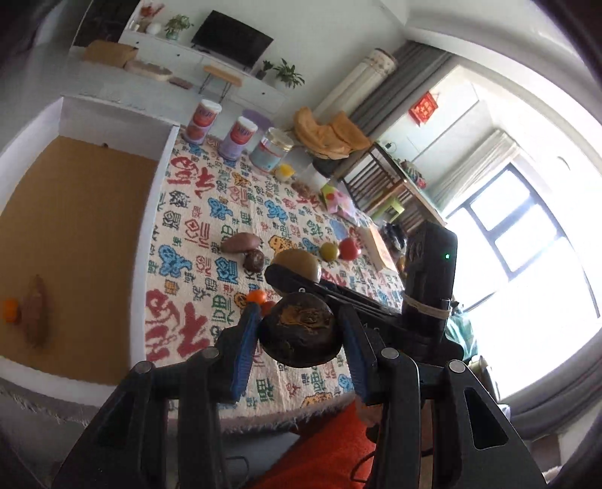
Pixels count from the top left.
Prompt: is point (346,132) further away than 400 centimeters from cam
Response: no

